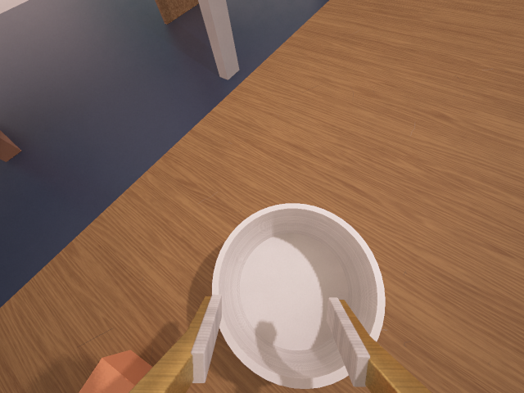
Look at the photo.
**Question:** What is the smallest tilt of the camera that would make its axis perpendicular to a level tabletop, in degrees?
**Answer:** 28

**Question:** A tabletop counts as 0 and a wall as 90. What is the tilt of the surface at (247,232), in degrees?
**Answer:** 86

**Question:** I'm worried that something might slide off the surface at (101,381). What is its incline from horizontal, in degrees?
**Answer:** 0

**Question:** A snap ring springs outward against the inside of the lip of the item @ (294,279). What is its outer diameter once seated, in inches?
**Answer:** 4.3

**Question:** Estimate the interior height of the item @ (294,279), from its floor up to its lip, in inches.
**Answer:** 1.9

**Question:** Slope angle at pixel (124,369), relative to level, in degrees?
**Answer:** 90

